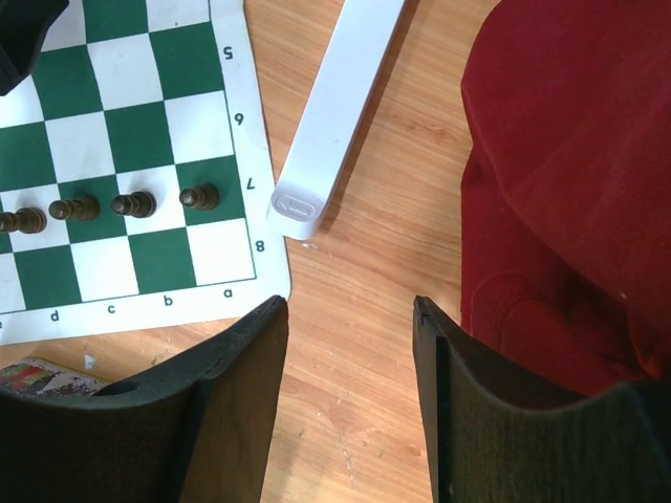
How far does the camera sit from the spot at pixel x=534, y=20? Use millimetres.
Approximately 208 mm.
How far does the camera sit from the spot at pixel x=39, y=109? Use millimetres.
Approximately 276 mm.
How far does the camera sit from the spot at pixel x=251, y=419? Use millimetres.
Approximately 104 mm.
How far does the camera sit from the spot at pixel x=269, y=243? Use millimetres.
Approximately 270 mm.
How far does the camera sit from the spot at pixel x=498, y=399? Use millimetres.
Approximately 61 mm.
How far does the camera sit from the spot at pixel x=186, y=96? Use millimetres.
Approximately 265 mm.
